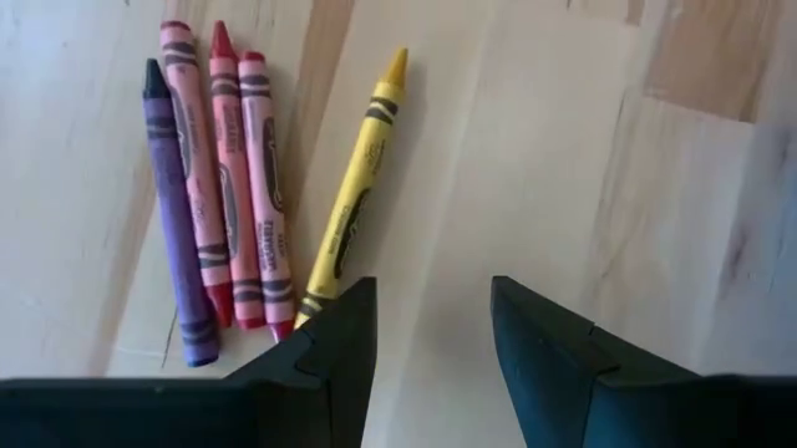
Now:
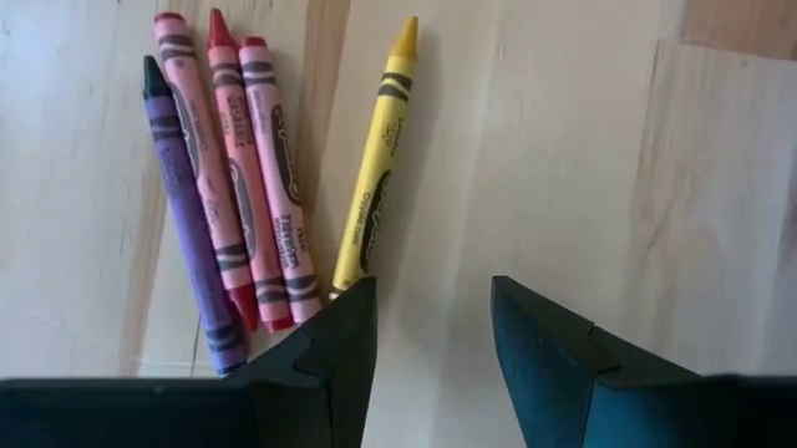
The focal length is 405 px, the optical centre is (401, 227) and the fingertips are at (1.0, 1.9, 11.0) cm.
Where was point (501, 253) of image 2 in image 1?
[469, 269]
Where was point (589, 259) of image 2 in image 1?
[549, 281]
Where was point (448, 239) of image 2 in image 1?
[420, 254]
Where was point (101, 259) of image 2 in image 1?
[85, 248]
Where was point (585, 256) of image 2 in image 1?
[546, 279]
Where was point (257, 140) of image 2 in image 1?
[247, 148]
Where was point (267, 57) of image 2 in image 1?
[264, 72]
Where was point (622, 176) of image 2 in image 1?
[583, 209]
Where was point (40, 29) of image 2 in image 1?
[46, 25]
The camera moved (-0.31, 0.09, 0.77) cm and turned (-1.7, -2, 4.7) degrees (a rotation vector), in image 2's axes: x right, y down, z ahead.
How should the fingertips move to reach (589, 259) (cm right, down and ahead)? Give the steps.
Match in image 1: (549, 281)
Lens distortion: small
Without the rotation = (549, 281) rotated by (1.7, 2, -4.7) degrees = (568, 256)
Shift in x = 568 - 589 = -21 px
Pixels from centre = 568 - 401 = 167 px
Depth = (focal length * move right - pixels from centre * move ahead) / shift = (405 * (-0.31) - 167 * 0.77) / (-21) = (-125.55 - 128.59) / (-21) = -254.14 / (-21) = 12.1 cm
Right of the camera = (x - centre x) * depth / focal length = (589 - 401) * 12.1 / 405 = 5.6 cm
Down from the camera = (y - centre y) * depth / focal length = (259 - 227) * 12.1 / 405 = 1.0 cm
Offset = (right, down, depth) - fingertips = (5.6, 1.0, 12.1) - (1.0, 1.9, 11.0) = (4.6, -0.9, 1.1) cm
Is that point where the fingertips would close? maybe
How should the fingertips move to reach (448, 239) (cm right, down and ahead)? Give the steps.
Match in image 1: (420, 254)
Lens distortion: small, but the parallax is too slight for a reliable depth
Depth: about 11.5 cm
Right of the camera = (x - centre x) * depth / focal length = (448 - 401) * 11.5 / 405 = 1.3 cm
Down from the camera = (y - centre y) * depth / focal length = (239 - 227) * 11.5 / 405 = 0.3 cm
Offset = (right, down, depth) - fingertips = (1.3, 0.3, 11.5) - (1.0, 1.9, 11.0) = (0.3, -1.6, 0.5) cm
Is that point where the fingertips would close? maybe
